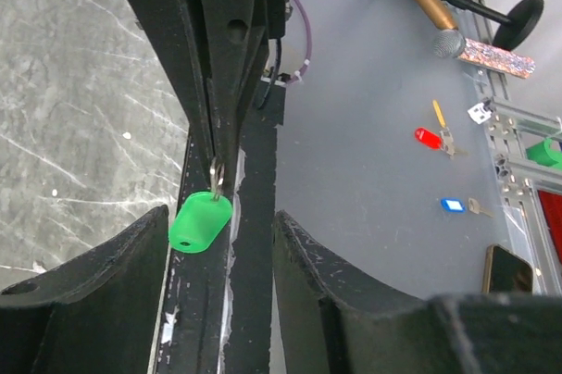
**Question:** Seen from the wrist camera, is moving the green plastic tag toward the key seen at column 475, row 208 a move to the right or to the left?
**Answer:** right

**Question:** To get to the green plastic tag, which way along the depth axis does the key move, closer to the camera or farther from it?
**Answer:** closer

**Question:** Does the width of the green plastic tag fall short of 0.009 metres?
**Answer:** nope

